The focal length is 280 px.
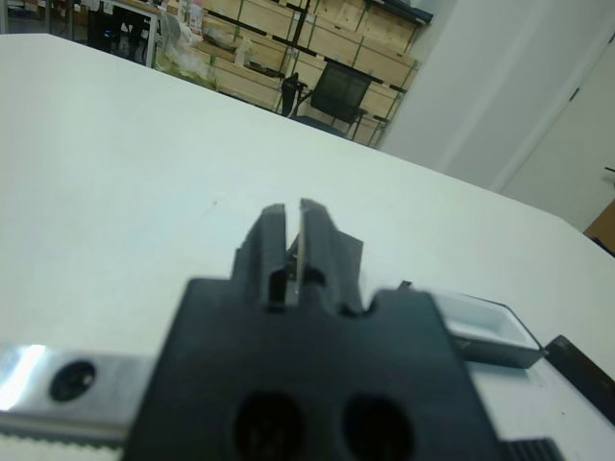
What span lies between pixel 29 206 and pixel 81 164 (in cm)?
7.1

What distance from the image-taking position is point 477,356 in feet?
0.67

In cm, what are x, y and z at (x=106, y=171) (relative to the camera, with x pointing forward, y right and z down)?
(25.0, -16.6, -5.4)

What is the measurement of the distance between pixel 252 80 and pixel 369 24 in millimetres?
1532

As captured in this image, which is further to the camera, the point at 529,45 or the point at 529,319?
the point at 529,45

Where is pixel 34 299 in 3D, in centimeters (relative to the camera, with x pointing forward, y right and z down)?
(14.0, -13.1, 3.4)

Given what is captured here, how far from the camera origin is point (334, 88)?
2.81 m

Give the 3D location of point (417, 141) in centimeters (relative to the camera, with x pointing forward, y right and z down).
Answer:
(320.6, 140.6, -103.0)

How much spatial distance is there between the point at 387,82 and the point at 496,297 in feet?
11.39

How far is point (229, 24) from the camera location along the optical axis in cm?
303.3

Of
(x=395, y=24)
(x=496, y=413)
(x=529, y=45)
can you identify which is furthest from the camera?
(x=395, y=24)

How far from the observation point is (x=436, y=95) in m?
2.96

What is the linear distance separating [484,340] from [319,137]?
51.3 cm

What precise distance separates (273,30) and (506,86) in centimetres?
249.0

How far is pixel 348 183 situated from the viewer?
0.44 metres

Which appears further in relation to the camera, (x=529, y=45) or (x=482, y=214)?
(x=529, y=45)

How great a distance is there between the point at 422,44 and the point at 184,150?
142.43 inches

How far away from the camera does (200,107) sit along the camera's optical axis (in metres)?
0.51

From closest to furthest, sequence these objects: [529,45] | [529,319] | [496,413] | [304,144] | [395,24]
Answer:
1. [496,413]
2. [529,319]
3. [304,144]
4. [529,45]
5. [395,24]

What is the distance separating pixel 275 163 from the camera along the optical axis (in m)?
0.41

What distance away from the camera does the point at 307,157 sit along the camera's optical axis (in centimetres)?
48.4

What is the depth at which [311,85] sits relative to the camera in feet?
9.98

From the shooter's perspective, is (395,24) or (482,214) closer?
(482,214)
